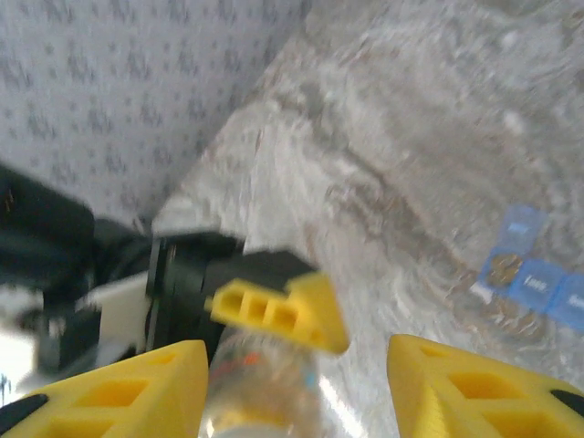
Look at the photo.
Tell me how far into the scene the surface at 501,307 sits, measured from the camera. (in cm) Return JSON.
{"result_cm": 32.0}

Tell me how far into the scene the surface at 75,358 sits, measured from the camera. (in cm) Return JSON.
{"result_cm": 13.0}

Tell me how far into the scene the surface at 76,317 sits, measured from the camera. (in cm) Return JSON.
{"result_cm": 13.2}

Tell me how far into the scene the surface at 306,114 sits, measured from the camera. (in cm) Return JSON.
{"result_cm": 55.6}

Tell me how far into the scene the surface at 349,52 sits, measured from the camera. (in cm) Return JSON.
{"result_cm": 54.8}

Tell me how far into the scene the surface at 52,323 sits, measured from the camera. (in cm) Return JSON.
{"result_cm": 12.5}

